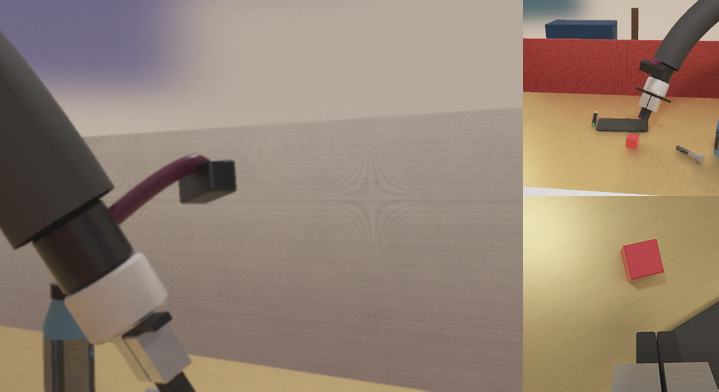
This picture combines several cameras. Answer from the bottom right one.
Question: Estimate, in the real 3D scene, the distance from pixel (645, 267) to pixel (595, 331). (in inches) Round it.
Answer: 3 inches

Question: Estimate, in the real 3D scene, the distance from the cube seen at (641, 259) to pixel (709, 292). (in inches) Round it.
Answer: 3 inches

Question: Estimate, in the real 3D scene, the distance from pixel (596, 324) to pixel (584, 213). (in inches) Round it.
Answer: 4 inches

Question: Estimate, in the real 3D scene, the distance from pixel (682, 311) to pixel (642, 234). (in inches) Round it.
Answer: 3 inches

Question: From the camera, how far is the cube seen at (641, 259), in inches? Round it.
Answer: 6 inches

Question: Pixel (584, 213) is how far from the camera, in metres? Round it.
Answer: 0.18 metres

